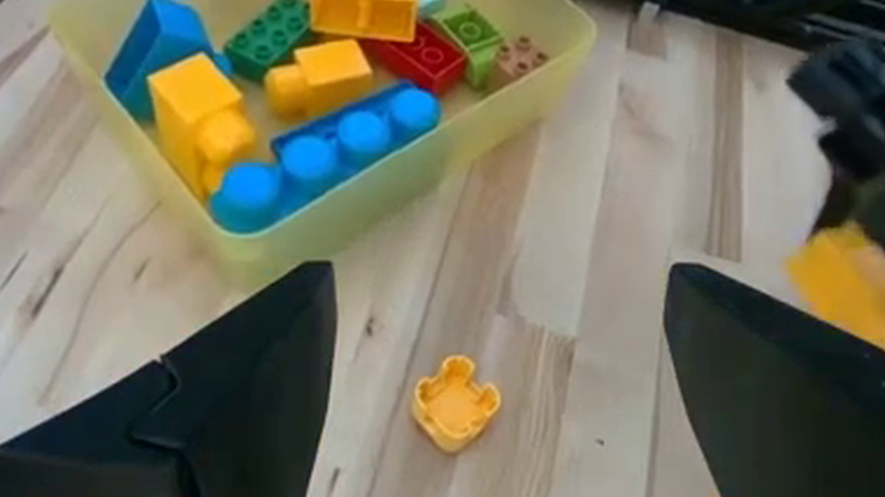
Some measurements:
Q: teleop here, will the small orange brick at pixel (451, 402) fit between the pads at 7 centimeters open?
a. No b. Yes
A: b.
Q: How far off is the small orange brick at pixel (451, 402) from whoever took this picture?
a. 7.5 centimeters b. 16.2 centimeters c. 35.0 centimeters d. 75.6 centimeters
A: c.
